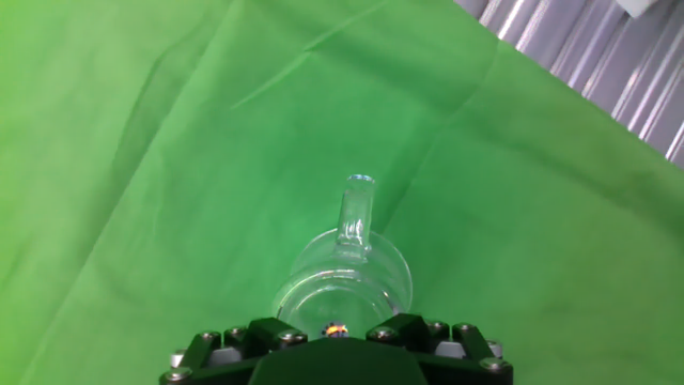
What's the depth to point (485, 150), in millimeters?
388 millimeters
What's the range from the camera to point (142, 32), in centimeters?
30.0 centimeters
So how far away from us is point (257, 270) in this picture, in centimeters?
34.7 centimeters
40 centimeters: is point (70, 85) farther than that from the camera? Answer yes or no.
no
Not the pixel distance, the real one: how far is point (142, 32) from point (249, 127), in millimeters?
86 millimeters
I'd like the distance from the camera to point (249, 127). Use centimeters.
32.9 centimeters
